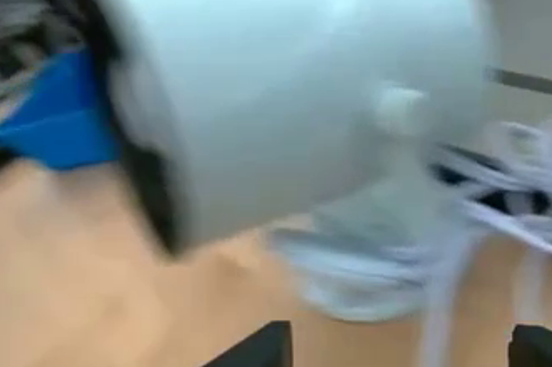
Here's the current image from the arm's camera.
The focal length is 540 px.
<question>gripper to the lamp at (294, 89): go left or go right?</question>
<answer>Should be left.</answer>
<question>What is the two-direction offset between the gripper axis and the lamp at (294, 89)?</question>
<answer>It's 0.028 m left and 0.043 m up.</answer>
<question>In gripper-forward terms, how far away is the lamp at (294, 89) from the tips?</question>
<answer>That'd be 0.090 m.</answer>
